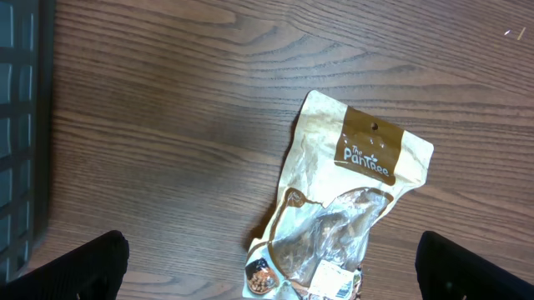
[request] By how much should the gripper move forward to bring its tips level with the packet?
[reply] about 0.17 meters
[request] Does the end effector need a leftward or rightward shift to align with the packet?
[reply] right
